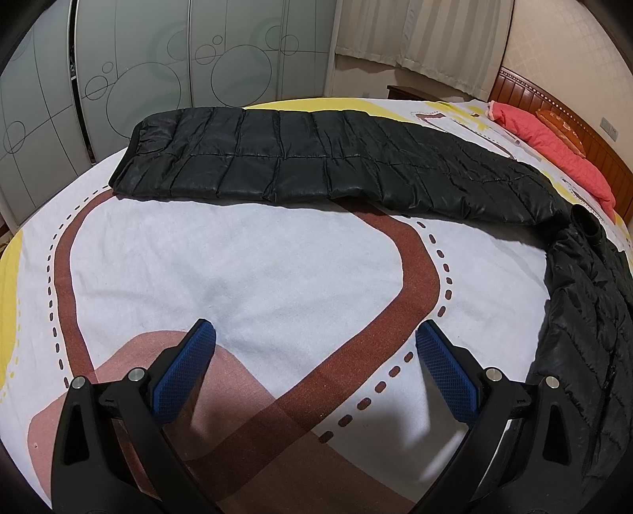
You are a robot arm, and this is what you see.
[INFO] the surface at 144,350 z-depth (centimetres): 8.7
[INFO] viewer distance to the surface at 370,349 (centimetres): 10.3
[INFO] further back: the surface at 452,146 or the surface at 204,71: surface at 204,71
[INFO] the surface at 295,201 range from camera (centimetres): 16.1
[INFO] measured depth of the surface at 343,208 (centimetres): 16.5
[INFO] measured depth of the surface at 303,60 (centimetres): 158.6
